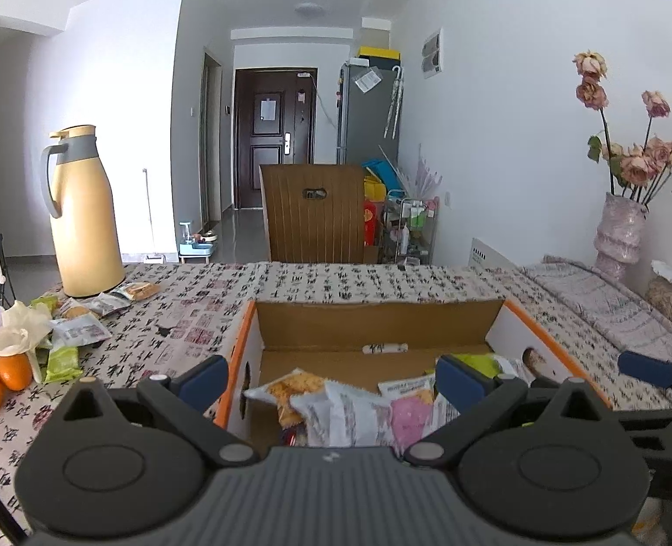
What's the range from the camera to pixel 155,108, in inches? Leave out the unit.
83.2
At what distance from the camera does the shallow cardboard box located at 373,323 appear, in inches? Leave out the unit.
15.2
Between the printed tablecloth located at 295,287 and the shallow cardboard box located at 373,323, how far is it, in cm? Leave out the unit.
21.8
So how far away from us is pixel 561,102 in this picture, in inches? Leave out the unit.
32.5
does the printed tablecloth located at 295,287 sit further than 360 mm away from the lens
Yes.
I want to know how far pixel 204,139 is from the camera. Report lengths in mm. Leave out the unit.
3220
